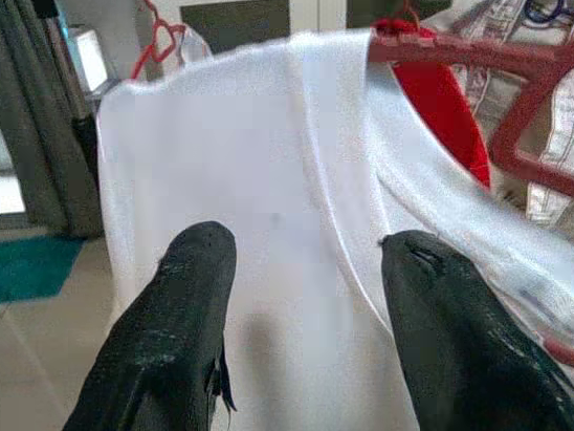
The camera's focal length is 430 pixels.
From the camera's point of view, is point x=281, y=48 more than 12 in away? (yes/no)
No.
Quick one: depth of point x=559, y=142?
The camera is 19.3 in from point x=559, y=142.
distance camera point x=8, y=88
Close to 44.1 in.
Is point x=247, y=130 more distant from the camera than 3 in? (yes/no)
Yes.
point x=384, y=203 or point x=552, y=132 nearer to camera
That would be point x=384, y=203.
Check: point x=359, y=230 nearer than 12 in to camera? (yes/no)
Yes.
